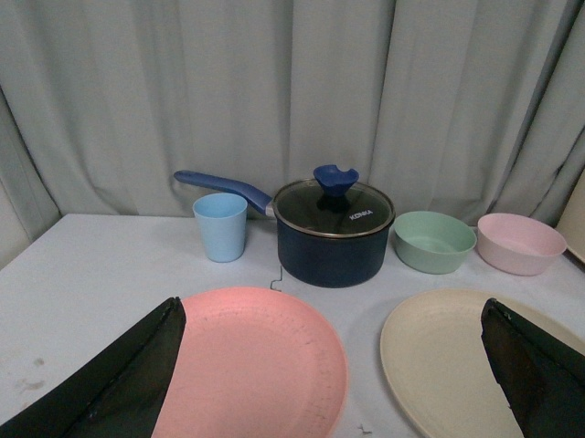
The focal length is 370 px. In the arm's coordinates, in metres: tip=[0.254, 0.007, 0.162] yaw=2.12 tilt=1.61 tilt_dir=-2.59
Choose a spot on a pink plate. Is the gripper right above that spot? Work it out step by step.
Pink plate: at (257, 366)
Going straight down, the gripper lands: below the picture
Offset right in the picture: about -0.035 m
Offset up in the picture: about 0.189 m
Picture right, in the arm's axes = (cos(yaw), sin(yaw)) = (cos(2.12), sin(2.12)) = (-0.522, 0.853)
Picture up, in the arm's axes = (-sin(yaw), cos(yaw)) = (-0.853, -0.522)
Move = offset right * picture right + offset up * picture up = -0.035 * (-0.522, 0.853) + 0.189 * (-0.853, -0.522) = (-0.143, -0.129) m
Goal = tip + move = (0.254, 0.007) + (-0.143, -0.129) = (0.111, -0.122) m
Distance to move = sqrt((-0.143)^2 + (-0.129)^2) = 0.193 m
Lined up (within 0.02 m)? 0.193 >= 0.02, so no
